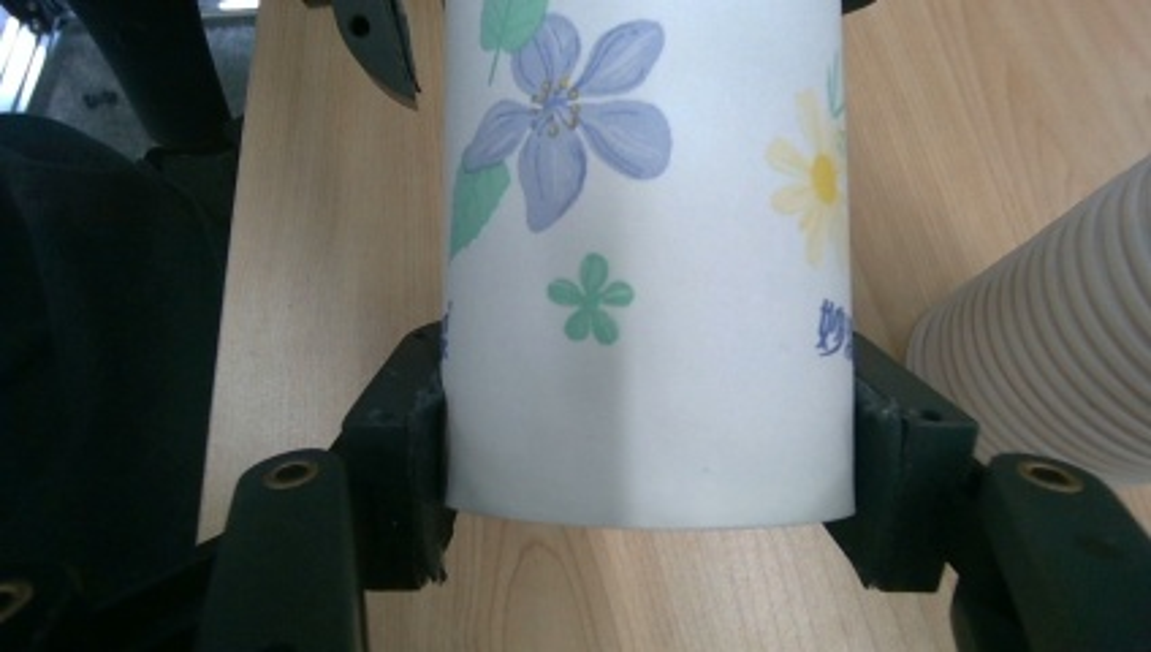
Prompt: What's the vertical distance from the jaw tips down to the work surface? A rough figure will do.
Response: 0.08 m

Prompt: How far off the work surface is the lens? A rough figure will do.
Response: 0.19 m

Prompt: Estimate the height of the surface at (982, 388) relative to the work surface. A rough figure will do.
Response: 0.03 m

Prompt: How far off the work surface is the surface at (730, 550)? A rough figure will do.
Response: 0.00 m

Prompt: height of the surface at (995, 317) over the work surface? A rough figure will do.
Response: 0.04 m

